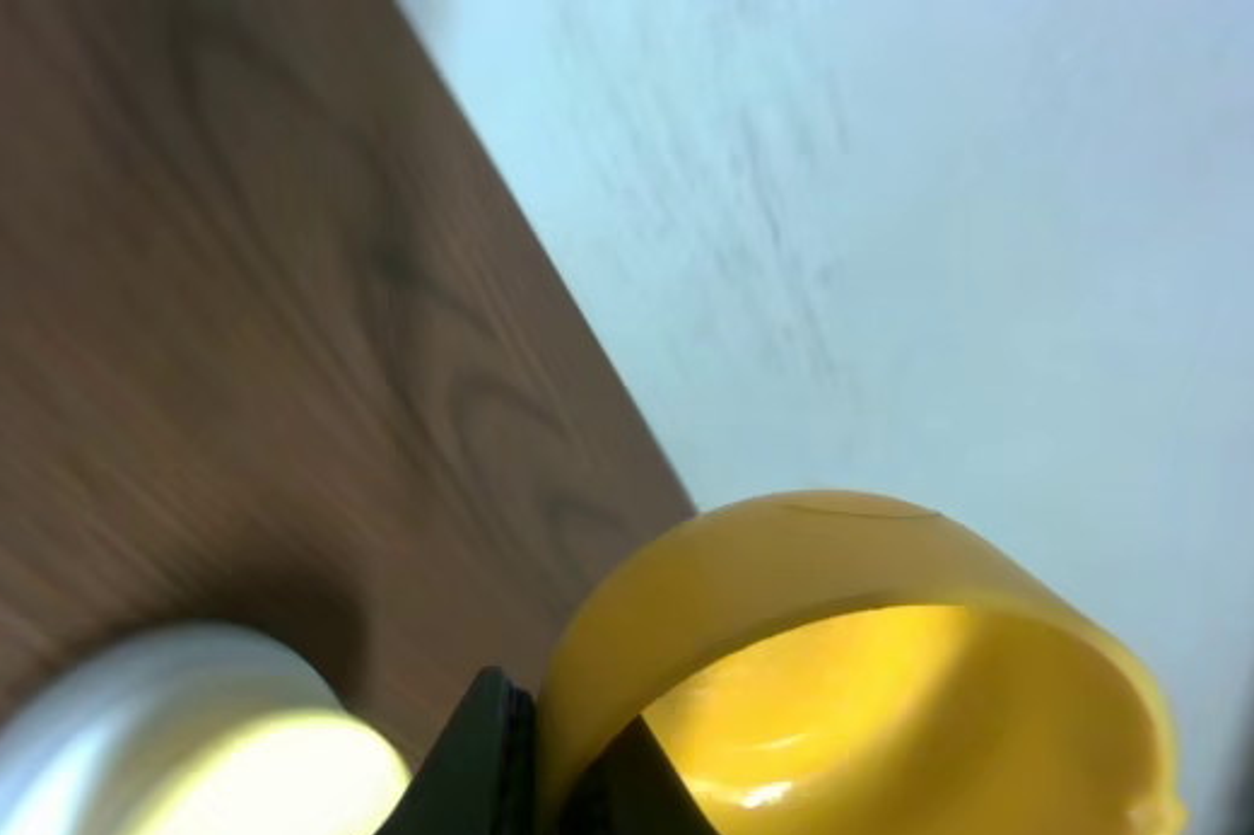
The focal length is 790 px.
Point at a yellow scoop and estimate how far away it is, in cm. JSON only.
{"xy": [907, 720], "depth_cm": 11.7}
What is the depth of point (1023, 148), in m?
0.290
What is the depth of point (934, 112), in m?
0.294
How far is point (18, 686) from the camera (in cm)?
25.9
